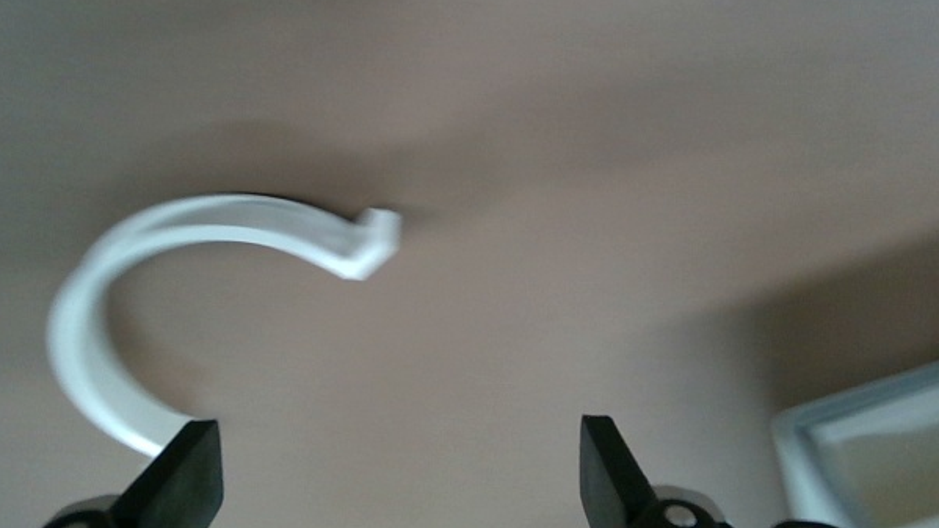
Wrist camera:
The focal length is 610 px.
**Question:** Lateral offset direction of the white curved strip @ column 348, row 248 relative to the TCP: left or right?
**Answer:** Relative to the end effector, the white curved strip @ column 348, row 248 falls on the left.

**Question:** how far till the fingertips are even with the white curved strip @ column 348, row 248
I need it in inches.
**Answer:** Only counting the approach direction, the white curved strip @ column 348, row 248 is forward of the fingertip plane by 3.9 inches.

